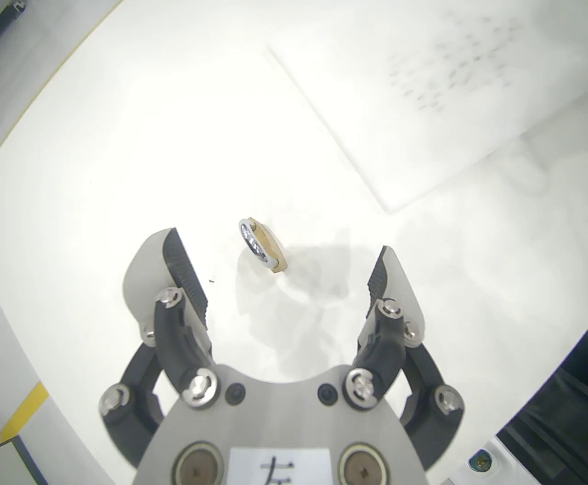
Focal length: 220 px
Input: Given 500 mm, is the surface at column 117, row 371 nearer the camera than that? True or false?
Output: True.
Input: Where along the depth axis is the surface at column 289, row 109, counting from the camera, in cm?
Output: The surface at column 289, row 109 sits about 19.5 cm away.
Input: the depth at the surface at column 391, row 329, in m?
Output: Its depth is about 0.073 m.
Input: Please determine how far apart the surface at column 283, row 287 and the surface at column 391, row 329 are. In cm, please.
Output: Just about 12.0 cm.
